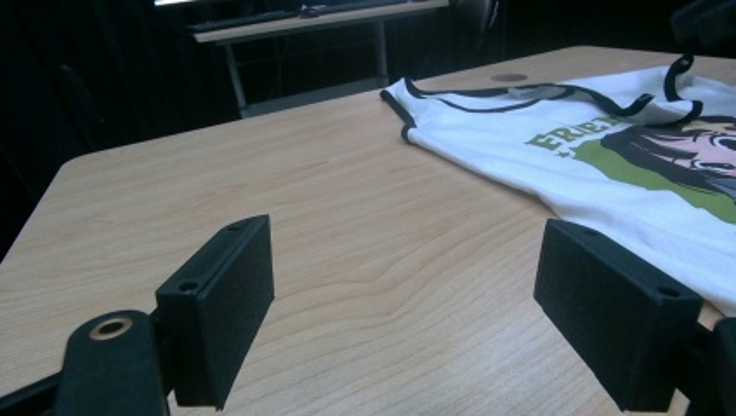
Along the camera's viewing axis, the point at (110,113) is 58.6 inches out.
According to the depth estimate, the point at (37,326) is 7.5 inches from the camera.
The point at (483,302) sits 6.9 inches from the camera.
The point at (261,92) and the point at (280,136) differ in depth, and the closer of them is the point at (280,136).
